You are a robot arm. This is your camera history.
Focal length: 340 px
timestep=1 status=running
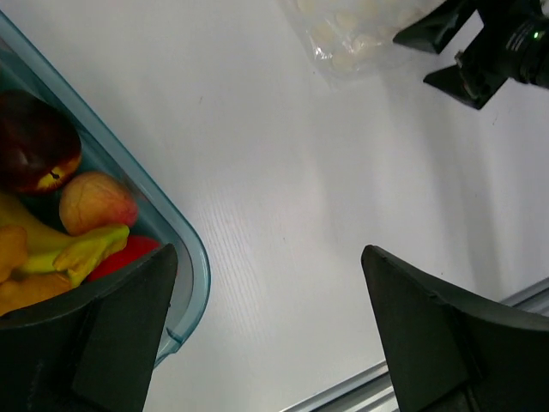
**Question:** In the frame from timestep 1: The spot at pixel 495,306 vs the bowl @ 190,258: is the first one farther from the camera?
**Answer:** no

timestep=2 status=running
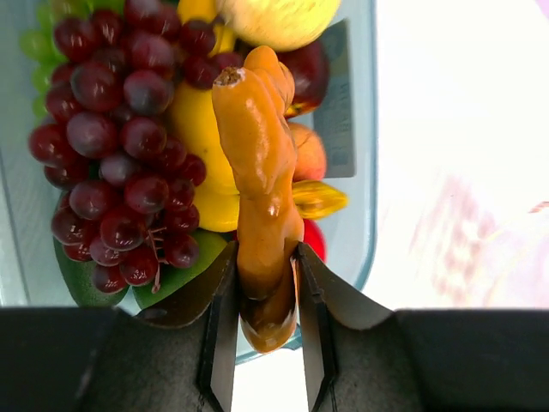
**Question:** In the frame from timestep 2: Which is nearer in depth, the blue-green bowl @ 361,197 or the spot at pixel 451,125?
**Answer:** the blue-green bowl @ 361,197

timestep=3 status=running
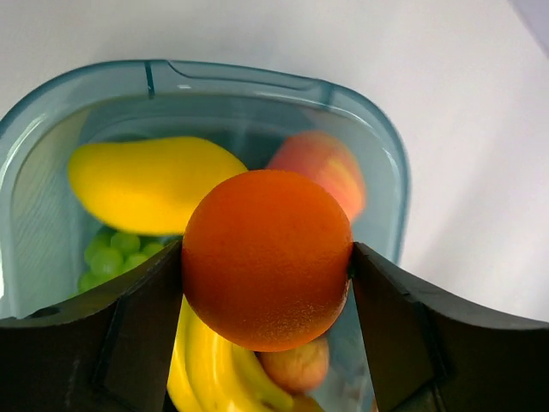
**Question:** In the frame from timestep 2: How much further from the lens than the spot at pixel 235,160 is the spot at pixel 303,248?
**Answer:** about 3.2 cm

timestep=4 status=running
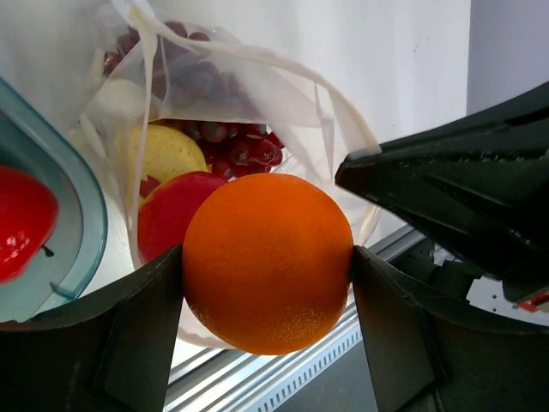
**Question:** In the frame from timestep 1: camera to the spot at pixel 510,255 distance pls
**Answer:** about 56.2 cm

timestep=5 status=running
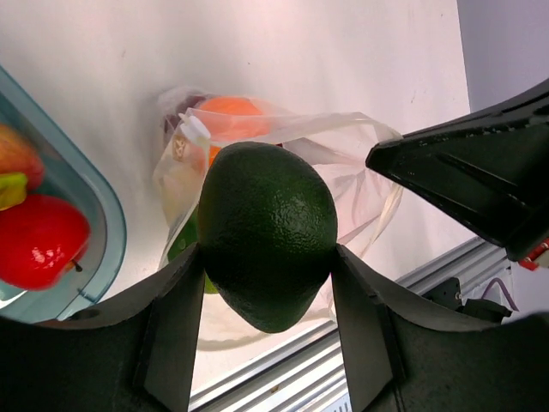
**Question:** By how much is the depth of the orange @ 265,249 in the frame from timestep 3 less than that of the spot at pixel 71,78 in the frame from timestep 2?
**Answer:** 2.5 cm

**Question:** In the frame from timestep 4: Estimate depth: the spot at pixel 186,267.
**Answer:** about 12.5 cm

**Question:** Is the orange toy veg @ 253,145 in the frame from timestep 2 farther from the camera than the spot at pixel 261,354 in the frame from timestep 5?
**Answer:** no

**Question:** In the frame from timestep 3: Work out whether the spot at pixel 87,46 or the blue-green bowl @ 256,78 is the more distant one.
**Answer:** the spot at pixel 87,46

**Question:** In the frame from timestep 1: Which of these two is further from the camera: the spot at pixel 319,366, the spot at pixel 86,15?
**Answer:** the spot at pixel 319,366

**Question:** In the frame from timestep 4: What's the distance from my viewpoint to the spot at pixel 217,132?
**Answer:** about 27.6 cm

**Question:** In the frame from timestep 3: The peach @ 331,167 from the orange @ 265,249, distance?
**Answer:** about 11.9 cm

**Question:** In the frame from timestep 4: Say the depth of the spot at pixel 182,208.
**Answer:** about 18.0 cm

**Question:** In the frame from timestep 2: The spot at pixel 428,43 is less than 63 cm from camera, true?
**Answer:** yes

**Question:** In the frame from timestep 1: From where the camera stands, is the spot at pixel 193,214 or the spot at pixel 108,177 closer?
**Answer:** the spot at pixel 108,177

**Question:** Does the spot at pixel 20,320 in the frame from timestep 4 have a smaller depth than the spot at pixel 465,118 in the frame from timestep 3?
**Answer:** yes

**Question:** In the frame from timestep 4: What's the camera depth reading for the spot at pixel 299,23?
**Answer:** about 38.7 cm

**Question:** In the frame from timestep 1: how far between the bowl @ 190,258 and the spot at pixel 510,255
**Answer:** about 54.4 cm

